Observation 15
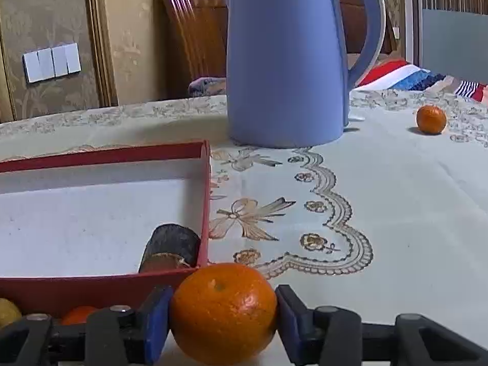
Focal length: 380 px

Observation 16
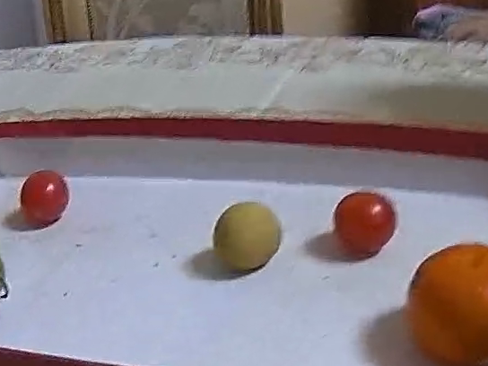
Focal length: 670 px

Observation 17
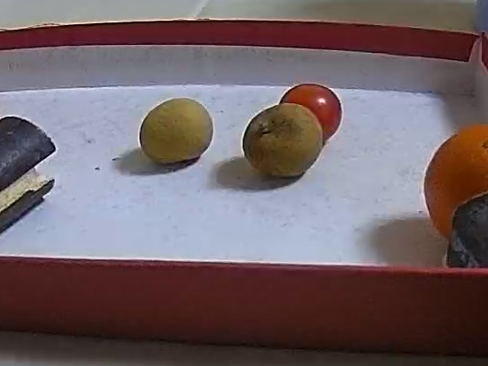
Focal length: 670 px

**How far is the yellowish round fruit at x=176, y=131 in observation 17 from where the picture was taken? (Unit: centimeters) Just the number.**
25.0

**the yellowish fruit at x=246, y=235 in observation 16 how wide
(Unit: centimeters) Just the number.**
2.8

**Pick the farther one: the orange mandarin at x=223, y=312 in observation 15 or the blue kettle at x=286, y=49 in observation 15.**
blue kettle

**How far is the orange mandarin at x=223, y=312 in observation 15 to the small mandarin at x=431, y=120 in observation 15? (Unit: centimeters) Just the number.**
44.3

